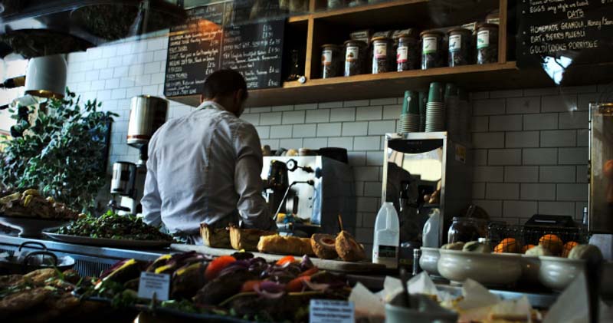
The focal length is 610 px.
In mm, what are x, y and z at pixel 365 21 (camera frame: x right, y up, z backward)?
(455, 1068, -4688)

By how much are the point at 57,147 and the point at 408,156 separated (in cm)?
365

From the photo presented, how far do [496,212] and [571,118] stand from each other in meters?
0.78

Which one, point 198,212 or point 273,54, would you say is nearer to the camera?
point 198,212

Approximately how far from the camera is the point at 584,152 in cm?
394

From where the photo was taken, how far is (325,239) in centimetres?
211

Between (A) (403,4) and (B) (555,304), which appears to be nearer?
(B) (555,304)

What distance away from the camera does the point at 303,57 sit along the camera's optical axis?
4.82 meters

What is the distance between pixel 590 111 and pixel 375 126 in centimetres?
173

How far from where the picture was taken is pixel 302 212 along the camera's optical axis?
14.5 feet

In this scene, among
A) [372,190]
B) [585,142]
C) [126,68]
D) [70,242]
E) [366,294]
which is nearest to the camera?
[366,294]

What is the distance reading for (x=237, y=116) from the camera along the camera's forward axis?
3238 mm

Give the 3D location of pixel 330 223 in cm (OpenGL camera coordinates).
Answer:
(17, -45, -443)

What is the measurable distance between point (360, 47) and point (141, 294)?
343 cm

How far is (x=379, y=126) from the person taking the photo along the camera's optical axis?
187 inches

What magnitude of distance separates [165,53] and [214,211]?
12.3ft

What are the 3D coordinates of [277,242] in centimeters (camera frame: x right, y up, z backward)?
(-10, -28, -212)

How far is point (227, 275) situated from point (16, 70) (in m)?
7.32

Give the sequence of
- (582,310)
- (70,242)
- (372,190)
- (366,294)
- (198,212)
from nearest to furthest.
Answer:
(582,310) → (366,294) → (70,242) → (198,212) → (372,190)

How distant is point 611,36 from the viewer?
349 cm

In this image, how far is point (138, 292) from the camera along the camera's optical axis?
132cm

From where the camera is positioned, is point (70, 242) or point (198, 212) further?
point (198, 212)

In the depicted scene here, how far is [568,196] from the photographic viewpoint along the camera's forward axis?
3.95 meters
